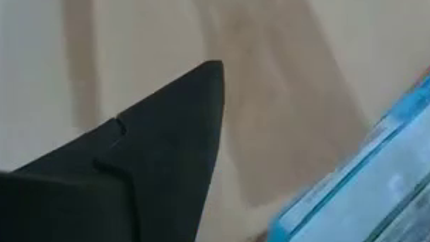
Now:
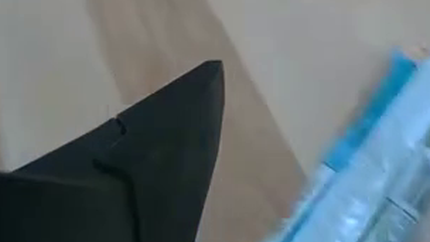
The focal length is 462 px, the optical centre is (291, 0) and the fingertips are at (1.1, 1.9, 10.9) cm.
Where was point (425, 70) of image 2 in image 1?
out of view
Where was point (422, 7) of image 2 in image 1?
out of view
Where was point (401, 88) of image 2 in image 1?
out of view
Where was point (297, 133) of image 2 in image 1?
[366, 91]
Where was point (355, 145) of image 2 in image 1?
[421, 103]
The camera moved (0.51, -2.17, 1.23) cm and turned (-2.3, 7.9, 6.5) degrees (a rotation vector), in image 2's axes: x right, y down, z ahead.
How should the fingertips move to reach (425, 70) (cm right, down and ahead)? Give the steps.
Match in image 1: out of view, so can't triangulate
Depth ≈ 16.4 cm
Right of the camera = (x - centre x) · depth / focal length = (425 - 291) · 16.4 / 462 = 4.8 cm
Down from the camera = (y - centre y) · depth / focal length = (70 - 0) · 16.4 / 462 = 2.5 cm
Offset = (right, down, depth) - fingertips = (4.8, 2.5, 16.4) - (1.1, 1.9, 10.9) = (3.7, 0.6, 5.5) cm
Is that point where the fingertips would close? no
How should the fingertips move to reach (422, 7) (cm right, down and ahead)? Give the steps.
Match in image 1: out of view, so can't triangulate
Depth ≈ 19.1 cm
Right of the camera = (x - centre x) · depth / focal length = (422 - 291) · 19.1 / 462 = 5.4 cm
Down from the camera = (y - centre y) · depth / focal length = (7 - 0) · 19.1 / 462 = 0.3 cm
Offset = (right, down, depth) - fingertips = (5.4, 0.3, 19.1) - (1.1, 1.9, 10.9) = (4.3, -1.6, 8.2) cm
Is that point where the fingertips would close? no
